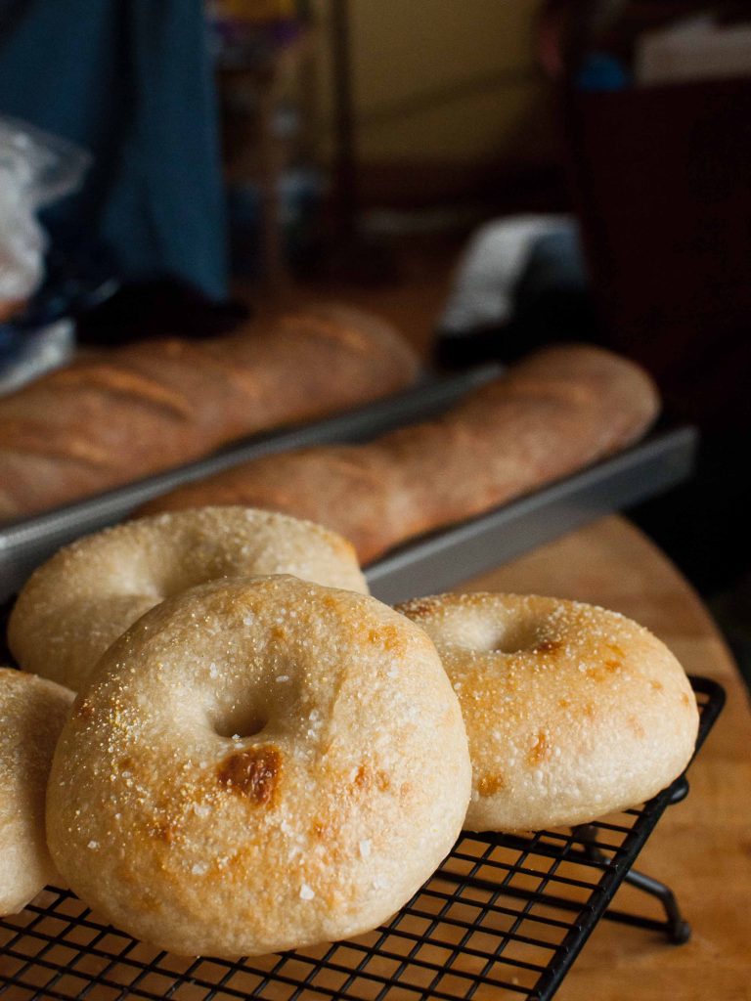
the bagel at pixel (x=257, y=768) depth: 43cm
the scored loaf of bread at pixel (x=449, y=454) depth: 72cm
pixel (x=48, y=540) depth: 64cm
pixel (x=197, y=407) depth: 79cm
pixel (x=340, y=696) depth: 44cm
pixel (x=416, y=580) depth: 63cm
